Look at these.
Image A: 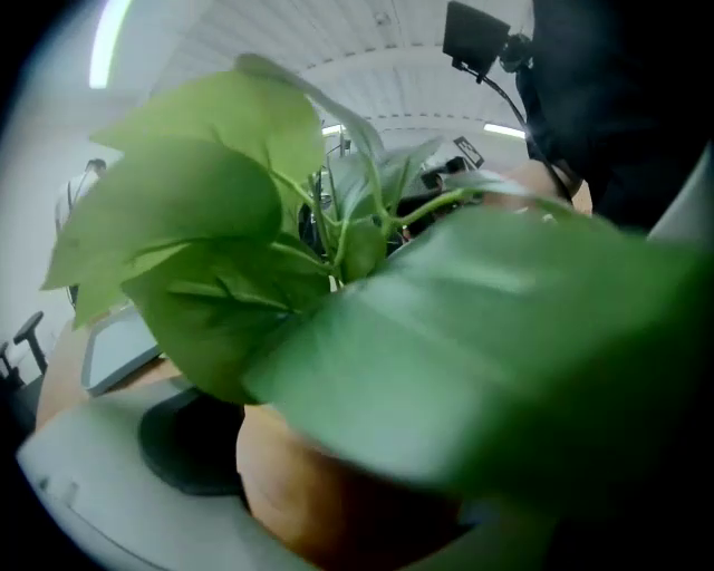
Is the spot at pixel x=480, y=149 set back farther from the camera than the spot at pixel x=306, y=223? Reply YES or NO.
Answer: YES
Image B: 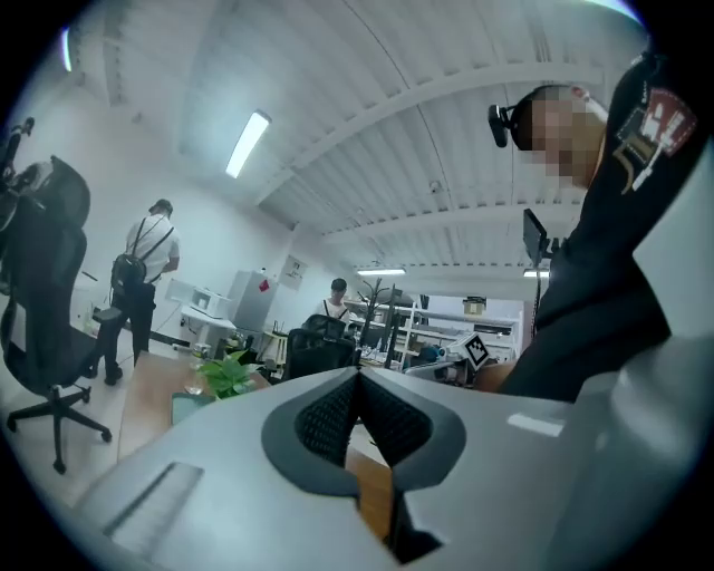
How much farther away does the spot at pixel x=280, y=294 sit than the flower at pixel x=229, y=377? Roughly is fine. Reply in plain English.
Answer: Compared with the flower at pixel x=229, y=377, the spot at pixel x=280, y=294 is farther from the lens by 2.6 meters.
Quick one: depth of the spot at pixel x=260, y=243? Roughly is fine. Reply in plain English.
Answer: The spot at pixel x=260, y=243 is at a depth of 2.8 meters.
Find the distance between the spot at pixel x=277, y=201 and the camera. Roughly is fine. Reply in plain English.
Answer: The distance between the lens and the spot at pixel x=277, y=201 is 2.8 meters.
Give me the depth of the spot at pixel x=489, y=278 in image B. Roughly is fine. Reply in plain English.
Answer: The scene depth at the spot at pixel x=489, y=278 in image B is 2.8 meters.
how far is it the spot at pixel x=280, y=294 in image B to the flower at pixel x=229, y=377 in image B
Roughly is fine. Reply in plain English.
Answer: The real-world distance between the spot at pixel x=280, y=294 in image B and the flower at pixel x=229, y=377 in image B is approximately 2.8 meters.
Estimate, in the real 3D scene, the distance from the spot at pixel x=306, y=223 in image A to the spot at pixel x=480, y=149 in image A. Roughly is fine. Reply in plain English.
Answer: The 3D distance between the spot at pixel x=306, y=223 in image A and the spot at pixel x=480, y=149 in image A comes to 3.6 meters.
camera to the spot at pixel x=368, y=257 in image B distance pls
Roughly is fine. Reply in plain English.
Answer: From the look of it, the spot at pixel x=368, y=257 in image B is 4.0 meters from the camera.
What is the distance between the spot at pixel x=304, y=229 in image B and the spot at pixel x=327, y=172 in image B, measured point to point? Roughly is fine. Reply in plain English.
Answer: The Euclidean distance from the spot at pixel x=304, y=229 in image B to the spot at pixel x=327, y=172 in image B measures 1.6 meters.
